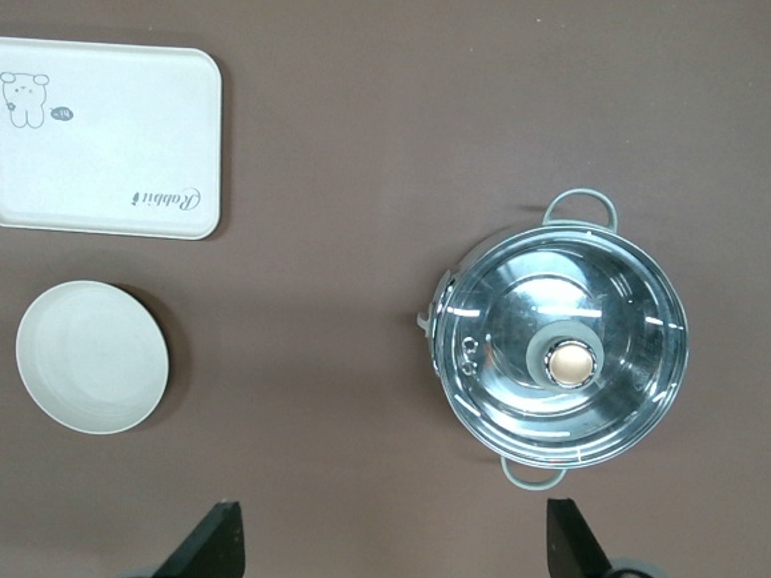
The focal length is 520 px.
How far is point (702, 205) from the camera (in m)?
0.591
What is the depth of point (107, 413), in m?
0.672
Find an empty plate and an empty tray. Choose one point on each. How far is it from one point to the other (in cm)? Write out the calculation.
Empty plate: pixel (95, 356), depth: about 66.6 cm
Empty tray: pixel (107, 140), depth: about 62.4 cm
Gap across the image: about 27.0 cm
Depth gap = 66.6 - 62.4 = 4.2 cm
Straight-line distance = sqrt(gap across the image^2 + depth gap^2) = sqrt(27.0^2 + 4.2^2) = 27.3 cm
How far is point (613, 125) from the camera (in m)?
0.584
